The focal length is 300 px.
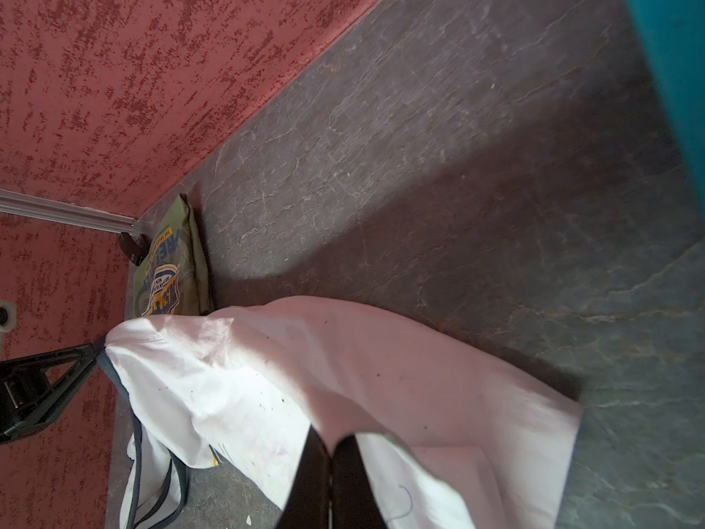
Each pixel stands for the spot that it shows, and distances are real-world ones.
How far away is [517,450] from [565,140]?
17.1cm

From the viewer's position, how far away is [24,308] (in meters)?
0.571

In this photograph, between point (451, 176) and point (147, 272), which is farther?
point (147, 272)

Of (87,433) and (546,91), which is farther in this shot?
(87,433)

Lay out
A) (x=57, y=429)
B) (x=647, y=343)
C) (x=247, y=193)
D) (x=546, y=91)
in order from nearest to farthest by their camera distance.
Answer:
(x=647, y=343) → (x=546, y=91) → (x=247, y=193) → (x=57, y=429)

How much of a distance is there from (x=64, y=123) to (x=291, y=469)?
557mm

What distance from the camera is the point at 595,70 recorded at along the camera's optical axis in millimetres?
185

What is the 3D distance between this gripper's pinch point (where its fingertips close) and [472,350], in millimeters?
138

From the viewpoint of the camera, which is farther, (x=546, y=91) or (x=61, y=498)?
(x=61, y=498)

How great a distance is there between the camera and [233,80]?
1.251ft

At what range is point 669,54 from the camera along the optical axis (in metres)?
0.088

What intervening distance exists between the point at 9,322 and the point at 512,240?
21.12 inches

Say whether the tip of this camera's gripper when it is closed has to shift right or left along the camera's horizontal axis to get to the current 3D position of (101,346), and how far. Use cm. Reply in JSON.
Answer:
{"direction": "left", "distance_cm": 28.8}

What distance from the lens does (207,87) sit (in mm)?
387

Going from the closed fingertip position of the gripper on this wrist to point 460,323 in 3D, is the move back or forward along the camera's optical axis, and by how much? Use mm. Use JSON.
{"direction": "forward", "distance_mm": 119}

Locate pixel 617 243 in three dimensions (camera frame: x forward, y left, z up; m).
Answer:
(0.171, -0.140, 0.011)

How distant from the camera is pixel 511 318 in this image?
196mm

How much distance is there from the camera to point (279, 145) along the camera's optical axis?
0.366 metres

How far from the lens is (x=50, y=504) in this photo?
1.821 ft

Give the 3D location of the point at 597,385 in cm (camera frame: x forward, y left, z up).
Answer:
(17.0, -12.8, -6.0)

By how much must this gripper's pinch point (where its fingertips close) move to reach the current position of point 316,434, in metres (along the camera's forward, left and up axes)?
(-0.014, 0.000, 0.005)

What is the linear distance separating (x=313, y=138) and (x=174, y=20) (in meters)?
0.188

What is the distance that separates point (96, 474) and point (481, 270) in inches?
35.16

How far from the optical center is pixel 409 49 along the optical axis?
26.5 cm

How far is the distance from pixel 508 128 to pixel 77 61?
0.473m

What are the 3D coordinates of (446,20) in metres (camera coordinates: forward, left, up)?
(0.247, -0.075, 0.187)

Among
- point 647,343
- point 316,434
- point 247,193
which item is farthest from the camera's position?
point 247,193
